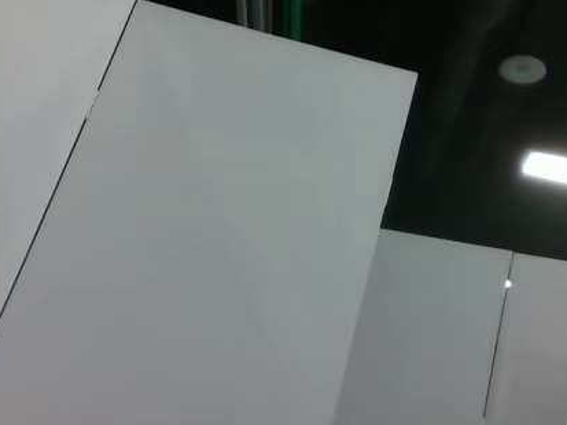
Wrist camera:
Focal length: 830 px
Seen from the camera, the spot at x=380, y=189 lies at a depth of 92 cm.
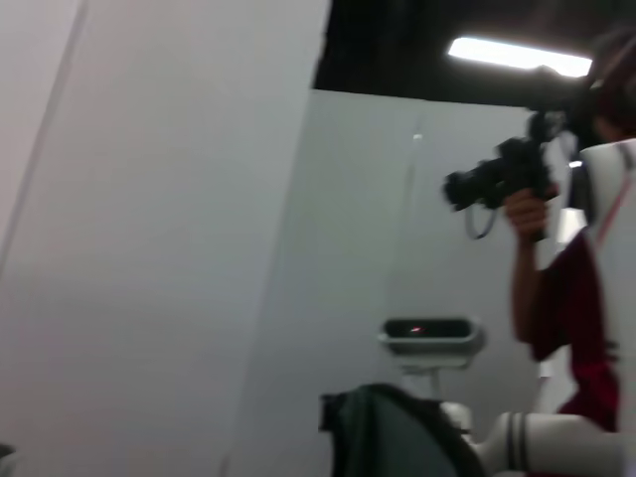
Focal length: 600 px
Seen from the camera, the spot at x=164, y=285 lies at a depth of 80 cm.
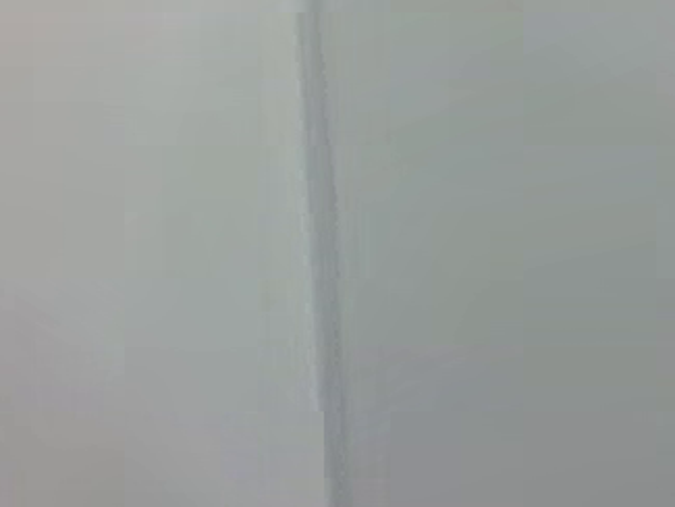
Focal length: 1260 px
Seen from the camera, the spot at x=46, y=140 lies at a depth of 52 cm.
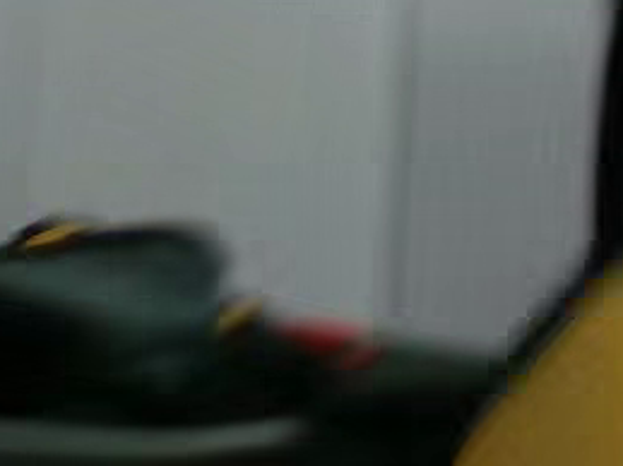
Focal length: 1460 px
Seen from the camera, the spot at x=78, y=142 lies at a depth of 64 cm.
